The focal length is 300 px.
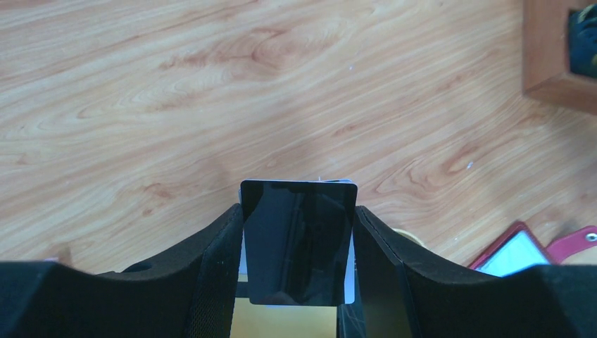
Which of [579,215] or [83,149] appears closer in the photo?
[83,149]

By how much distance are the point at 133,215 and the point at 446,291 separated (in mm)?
269

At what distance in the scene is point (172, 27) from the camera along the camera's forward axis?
0.978 ft

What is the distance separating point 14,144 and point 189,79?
0.508 feet

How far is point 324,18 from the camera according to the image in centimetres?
32.7

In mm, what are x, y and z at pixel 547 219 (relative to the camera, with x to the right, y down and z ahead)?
(262, 51, 324)

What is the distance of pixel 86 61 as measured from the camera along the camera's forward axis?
0.278 m

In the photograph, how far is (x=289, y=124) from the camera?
29.8cm

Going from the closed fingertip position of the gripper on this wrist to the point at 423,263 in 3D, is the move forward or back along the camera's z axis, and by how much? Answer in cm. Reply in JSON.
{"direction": "back", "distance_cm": 7.1}

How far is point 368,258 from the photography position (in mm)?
114

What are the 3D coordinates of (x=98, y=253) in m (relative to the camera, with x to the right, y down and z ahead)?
(-0.171, 0.068, 0.249)

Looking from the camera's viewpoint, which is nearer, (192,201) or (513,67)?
(192,201)

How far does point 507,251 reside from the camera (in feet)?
0.979

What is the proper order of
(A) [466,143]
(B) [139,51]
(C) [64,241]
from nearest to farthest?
(C) [64,241]
(B) [139,51]
(A) [466,143]

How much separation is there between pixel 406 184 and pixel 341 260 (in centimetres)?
17.8

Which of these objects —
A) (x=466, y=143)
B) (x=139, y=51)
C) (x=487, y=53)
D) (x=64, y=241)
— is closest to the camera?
(x=64, y=241)

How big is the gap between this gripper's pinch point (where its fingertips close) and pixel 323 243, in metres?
0.020

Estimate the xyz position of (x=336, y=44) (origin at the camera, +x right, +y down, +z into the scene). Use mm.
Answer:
(34, -136, 323)

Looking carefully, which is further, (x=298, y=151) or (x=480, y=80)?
(x=480, y=80)

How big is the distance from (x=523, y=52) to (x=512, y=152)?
13.0cm

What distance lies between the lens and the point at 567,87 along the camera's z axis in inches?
12.58

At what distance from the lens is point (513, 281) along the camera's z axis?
0.041m

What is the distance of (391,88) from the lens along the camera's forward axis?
0.324m

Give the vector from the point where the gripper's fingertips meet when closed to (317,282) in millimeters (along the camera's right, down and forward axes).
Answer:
(7, 38, 5)

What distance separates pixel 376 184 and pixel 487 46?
225 millimetres

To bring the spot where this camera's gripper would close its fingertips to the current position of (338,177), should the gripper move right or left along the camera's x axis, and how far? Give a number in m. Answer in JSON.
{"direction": "right", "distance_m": 0.035}

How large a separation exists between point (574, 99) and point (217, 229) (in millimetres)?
419
